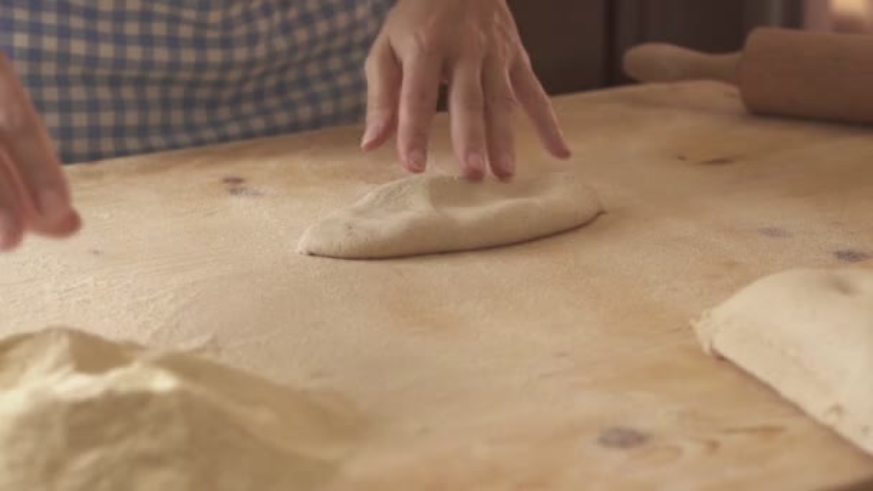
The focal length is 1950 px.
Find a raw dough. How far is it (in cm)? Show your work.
Pixel: (451, 216)
Endpoints: (302, 239), (595, 198)
Size in the image = √((595 − 302)² + (239 − 198)²) = 296 px
True size ≈ 19.1 cm
Distance from the camera = focal length × true size ÷ size in the image = 1950 × 19.1 ÷ 296 = 125.8 cm
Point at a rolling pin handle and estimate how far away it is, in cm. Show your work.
Pixel: (678, 63)
Endpoints: (623, 61), (738, 66)
Size in the image = √((738 − 623)² + (66 − 61)²) = 115 px
True size ≈ 9.7 cm
Distance from the camera = focal length × true size ÷ size in the image = 1950 × 9.7 ÷ 115 = 164.5 cm
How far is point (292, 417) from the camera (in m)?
1.027
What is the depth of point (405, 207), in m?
1.276
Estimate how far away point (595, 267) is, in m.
1.214
